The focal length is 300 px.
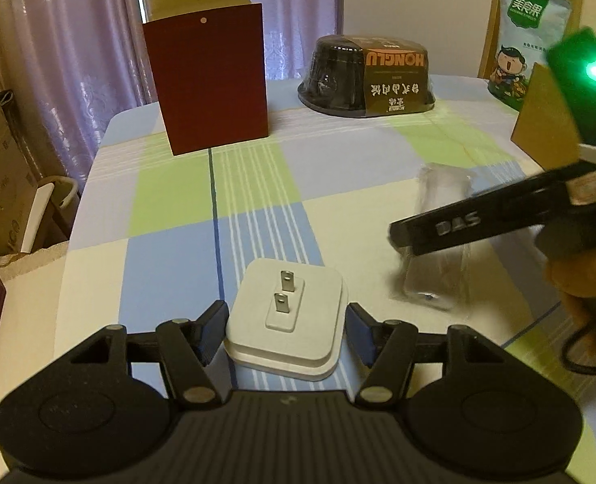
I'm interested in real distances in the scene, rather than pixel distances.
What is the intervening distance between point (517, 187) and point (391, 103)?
290mm

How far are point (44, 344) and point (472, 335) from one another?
638 millimetres

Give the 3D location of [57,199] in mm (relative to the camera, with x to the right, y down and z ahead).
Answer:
(-1033, -178, 988)

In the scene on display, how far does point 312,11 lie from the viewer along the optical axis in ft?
3.258

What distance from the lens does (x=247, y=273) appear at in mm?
158

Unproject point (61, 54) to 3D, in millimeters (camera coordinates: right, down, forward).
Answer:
(-928, -737, 738)

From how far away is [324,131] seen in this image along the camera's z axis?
320 mm

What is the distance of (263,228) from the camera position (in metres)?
0.226

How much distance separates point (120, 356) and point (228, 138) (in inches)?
10.51

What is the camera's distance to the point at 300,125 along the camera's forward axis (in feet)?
1.078

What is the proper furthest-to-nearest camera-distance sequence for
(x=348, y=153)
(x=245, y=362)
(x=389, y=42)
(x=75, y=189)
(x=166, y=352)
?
(x=75, y=189), (x=389, y=42), (x=348, y=153), (x=245, y=362), (x=166, y=352)

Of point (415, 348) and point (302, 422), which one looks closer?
point (302, 422)

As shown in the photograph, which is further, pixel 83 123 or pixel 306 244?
pixel 83 123

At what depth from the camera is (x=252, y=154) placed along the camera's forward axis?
28.9 cm

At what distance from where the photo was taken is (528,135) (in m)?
0.306

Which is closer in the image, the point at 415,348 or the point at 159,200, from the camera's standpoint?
the point at 415,348

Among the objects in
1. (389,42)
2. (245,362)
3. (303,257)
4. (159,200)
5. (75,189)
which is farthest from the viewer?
(75,189)

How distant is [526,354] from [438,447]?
7.03 inches

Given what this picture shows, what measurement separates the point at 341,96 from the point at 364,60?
0.054 meters

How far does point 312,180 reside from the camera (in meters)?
0.263

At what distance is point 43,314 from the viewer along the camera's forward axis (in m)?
0.435

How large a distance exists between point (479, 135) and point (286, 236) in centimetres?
31.1

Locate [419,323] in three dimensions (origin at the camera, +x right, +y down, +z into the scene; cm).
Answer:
(7.7, 5.2, 17.7)
